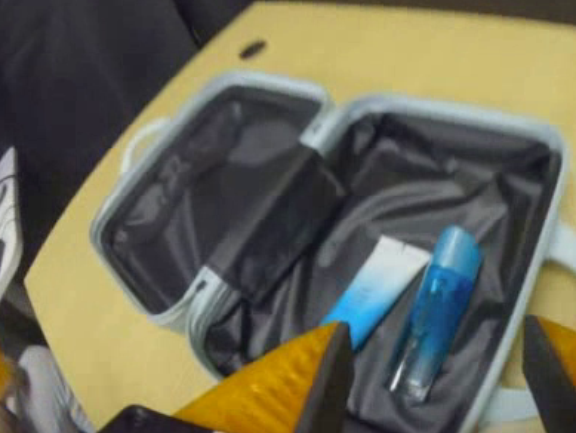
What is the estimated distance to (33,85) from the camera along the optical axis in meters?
0.959

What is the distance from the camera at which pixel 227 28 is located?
0.698 metres

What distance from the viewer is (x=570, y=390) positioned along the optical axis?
91mm

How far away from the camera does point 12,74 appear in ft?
3.093

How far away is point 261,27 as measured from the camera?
67.2 cm

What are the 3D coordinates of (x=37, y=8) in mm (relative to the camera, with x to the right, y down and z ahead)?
(-519, -413, 773)

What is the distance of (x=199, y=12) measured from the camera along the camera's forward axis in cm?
73.5

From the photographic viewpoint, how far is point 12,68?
0.926 m

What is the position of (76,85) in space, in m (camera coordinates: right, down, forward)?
(-0.470, -0.289, 0.938)

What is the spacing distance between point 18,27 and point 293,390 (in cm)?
102.2

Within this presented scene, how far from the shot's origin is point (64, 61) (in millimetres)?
884

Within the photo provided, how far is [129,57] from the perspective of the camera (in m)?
0.847

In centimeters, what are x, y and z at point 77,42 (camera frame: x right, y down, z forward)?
(-43.4, -35.4, 83.4)
